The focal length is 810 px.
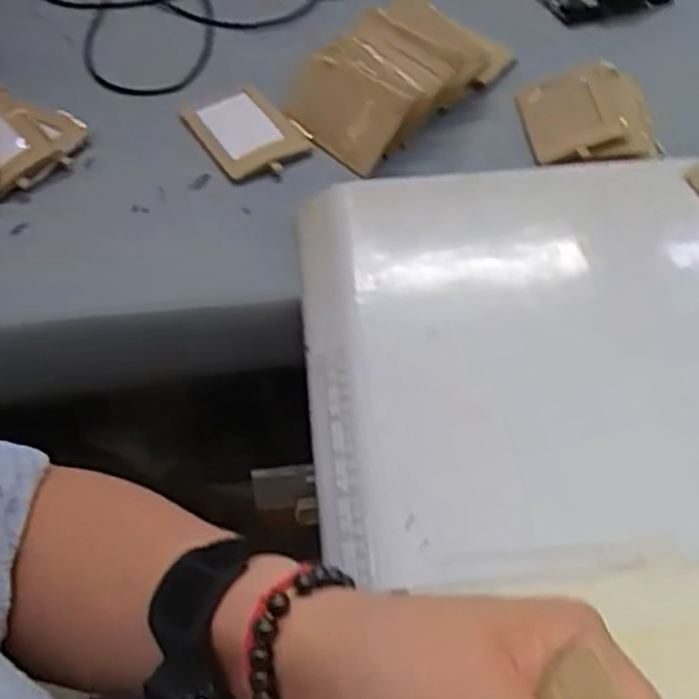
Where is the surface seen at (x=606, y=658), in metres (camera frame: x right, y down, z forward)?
(0.075, 0.089, 0.235)

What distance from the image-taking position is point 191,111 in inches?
26.93

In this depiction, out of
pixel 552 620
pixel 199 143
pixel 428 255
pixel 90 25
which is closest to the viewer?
pixel 552 620

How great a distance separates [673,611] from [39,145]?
565mm

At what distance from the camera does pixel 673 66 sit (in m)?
1.37

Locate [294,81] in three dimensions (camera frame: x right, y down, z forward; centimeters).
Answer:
(-4.8, -23.7, 70.9)

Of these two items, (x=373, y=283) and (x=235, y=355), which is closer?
(x=373, y=283)

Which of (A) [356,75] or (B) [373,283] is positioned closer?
(B) [373,283]

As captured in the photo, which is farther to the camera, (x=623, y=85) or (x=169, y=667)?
(x=623, y=85)

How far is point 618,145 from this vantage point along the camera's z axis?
2.105 feet

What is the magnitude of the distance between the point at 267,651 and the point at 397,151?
51.4cm

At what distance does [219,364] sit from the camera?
627 mm

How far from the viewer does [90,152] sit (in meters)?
0.67

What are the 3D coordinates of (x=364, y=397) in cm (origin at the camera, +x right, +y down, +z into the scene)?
(0.9, 3.0, 50.3)

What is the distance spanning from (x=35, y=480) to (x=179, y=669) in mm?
136

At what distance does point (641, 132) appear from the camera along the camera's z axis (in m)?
0.64

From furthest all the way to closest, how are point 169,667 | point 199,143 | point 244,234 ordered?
point 199,143 > point 244,234 > point 169,667

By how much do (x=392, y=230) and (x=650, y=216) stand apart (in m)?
0.18

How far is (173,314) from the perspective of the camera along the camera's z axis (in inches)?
22.95

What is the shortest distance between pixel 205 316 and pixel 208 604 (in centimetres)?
32.2

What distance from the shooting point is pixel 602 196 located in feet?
1.88

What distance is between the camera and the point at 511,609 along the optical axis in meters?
0.24

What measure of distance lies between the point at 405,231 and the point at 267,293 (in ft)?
0.36
